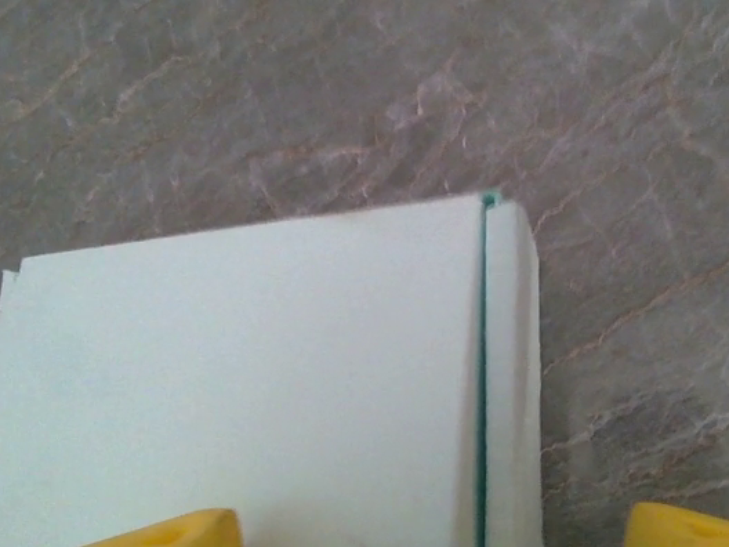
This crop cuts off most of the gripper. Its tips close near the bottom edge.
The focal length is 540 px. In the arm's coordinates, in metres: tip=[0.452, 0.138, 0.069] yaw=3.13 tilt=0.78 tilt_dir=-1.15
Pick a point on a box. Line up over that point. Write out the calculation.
Box: pixel (260, 415)
Going straight down, the gripper lands at: (432, 530)
Error right in the picture ≈ -0.036 m
Error up in the picture ≈ 0.021 m
Picture right, in the arm's axes = (cos(yaw), sin(yaw)) = (cos(3.13), sin(3.13)) = (-1.000, 0.012)
Picture up, in the arm's axes = (-sin(yaw), cos(yaw)) = (-0.012, -1.000)
Move = error right × picture right + error up × picture up = -0.036 × (-1.000, 0.012) + 0.021 × (-0.012, -1.000) = (0.036, -0.021) m
New position = tip + move = (0.452, 0.138) + (0.036, -0.021) = (0.488, 0.117) m
Length of the move = √(0.036² + (-0.021)²) = 0.042 m
Lined up before moving (within 0.02 m)? 0.042 ≥ 0.02, so no
